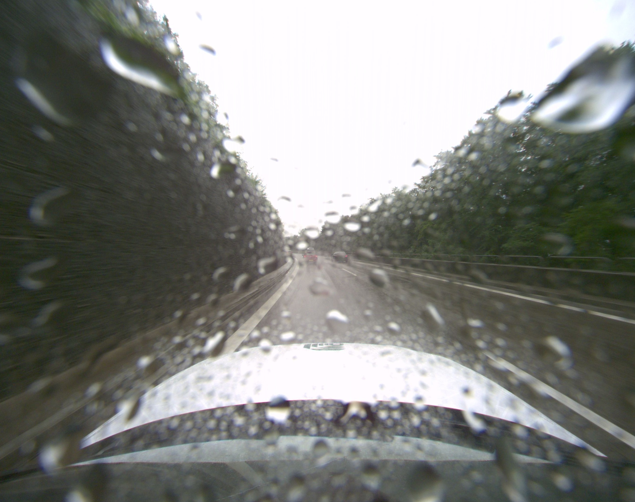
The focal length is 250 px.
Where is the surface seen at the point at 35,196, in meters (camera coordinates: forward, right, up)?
(3.14, -3.56, 0.68)

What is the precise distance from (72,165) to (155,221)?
5.35 feet

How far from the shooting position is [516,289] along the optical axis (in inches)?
353

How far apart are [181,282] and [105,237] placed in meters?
1.96

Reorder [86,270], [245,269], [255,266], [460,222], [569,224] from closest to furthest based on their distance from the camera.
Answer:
1. [86,270]
2. [245,269]
3. [255,266]
4. [569,224]
5. [460,222]

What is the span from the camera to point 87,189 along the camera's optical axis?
3915 millimetres

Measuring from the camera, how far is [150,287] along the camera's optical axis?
4.71m

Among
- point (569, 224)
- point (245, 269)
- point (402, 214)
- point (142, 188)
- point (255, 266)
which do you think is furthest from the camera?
point (402, 214)

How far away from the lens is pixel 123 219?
14.9 ft

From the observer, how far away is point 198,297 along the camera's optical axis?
6.16 metres

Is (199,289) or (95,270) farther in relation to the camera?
(199,289)

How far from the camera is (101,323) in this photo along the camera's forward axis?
3.55 meters

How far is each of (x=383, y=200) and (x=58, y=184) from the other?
188ft

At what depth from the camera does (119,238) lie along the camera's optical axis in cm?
426

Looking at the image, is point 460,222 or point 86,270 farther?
point 460,222

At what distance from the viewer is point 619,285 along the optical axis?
651 centimetres

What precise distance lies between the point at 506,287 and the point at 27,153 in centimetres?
1289

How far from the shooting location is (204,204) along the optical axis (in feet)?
26.8

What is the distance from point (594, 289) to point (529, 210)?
18.2 m

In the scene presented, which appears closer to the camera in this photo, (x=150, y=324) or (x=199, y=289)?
(x=150, y=324)

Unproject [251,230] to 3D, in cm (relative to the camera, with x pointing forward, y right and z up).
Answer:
(1373, -368, 113)

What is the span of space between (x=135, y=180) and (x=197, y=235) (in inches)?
93.0

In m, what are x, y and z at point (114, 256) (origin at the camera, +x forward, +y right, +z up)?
(4.06, -3.31, -0.09)
